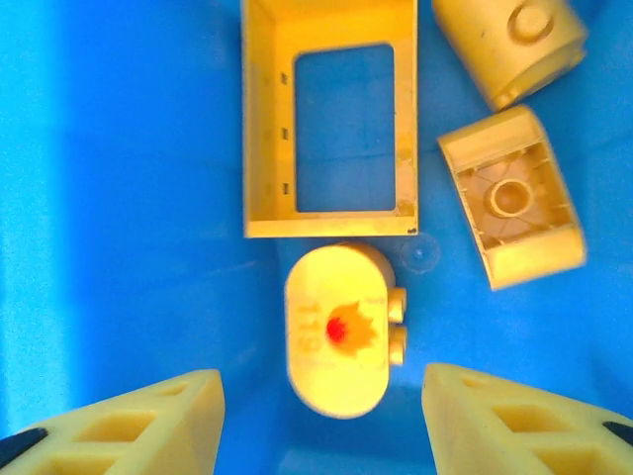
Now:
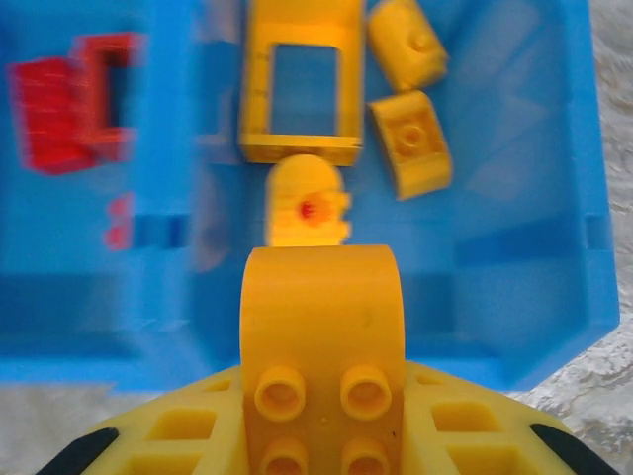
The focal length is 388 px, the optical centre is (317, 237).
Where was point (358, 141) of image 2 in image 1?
[412, 223]
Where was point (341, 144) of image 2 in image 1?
[386, 231]
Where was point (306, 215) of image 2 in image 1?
[335, 337]
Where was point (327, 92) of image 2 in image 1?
[376, 119]
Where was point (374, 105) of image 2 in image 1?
[446, 144]
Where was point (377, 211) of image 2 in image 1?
[456, 299]
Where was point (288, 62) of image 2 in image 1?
[318, 80]
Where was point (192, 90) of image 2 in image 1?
[56, 297]
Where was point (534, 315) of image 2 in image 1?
out of view
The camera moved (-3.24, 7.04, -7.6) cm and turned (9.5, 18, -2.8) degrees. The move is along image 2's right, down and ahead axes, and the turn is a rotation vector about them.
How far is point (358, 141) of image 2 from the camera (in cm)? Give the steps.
Same point in image 1: (412, 223)
Lens distortion: small
Corrected for the turn = (412, 223) rotated by (-9.5, -18, 2.8) degrees = (287, 289)
Disparity in y = 289 - 141 = 148 px
Pixels from centre = 289 - 237 = 52 px
Depth = (focal length × move down - pixels from centre × move ahead) / disparity = (388 × 7.04 - 52 × (-7.6)) / 148 = (2731.52 - (-395.2)) / 148 = 3126.72 / 148 = 21.1 cm
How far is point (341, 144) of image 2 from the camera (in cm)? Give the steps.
Same point in image 1: (386, 231)
Lens distortion: small
Corrected for the turn = (386, 231) rotated by (-9.5, -18, 2.8) degrees = (262, 297)
Disparity in y = 297 - 144 = 153 px
Pixels from centre = 297 - 237 = 60 px
Depth = (focal length × move down - pixels from centre × move ahead) / disparity = (388 × 7.04 - 60 × (-7.6)) / 153 = (2731.52 - (-456)) / 153 = 3187.52 / 153 = 20.8 cm
